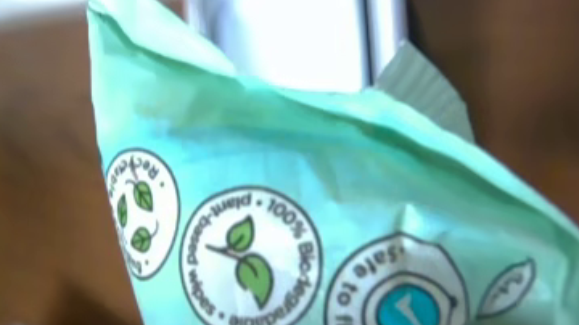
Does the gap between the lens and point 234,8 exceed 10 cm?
Yes.
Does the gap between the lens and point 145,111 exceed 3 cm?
Yes.
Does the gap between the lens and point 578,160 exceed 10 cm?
Yes.
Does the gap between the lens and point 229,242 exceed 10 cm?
No.
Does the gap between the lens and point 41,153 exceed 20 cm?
Yes.
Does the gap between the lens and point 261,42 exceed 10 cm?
Yes.
